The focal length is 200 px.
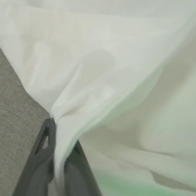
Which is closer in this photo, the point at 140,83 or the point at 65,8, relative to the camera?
the point at 140,83

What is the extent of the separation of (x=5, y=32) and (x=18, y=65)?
0.035 metres

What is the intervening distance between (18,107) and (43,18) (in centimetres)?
8.3

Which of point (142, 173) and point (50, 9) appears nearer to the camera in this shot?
point (142, 173)

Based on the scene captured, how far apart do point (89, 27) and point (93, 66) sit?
0.121ft

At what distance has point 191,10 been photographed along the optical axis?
17.2 cm

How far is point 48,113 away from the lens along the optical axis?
0.158 m

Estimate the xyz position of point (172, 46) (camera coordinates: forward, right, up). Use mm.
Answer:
(166, 56, 40)

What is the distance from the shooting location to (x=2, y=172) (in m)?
0.152

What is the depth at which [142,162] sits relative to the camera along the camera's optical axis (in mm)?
151

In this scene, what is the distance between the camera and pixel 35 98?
0.157 m

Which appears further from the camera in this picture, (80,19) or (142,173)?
(80,19)

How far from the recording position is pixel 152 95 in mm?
165

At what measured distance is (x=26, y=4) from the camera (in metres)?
0.173

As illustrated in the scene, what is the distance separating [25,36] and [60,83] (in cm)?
5.5

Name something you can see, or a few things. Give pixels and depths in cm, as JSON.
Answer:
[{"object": "thin white garment", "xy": [161, 56], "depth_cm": 16.3}]

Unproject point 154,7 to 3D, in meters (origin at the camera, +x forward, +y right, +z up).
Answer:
(0.174, 0.046, 0.075)

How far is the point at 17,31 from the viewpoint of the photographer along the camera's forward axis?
0.166m
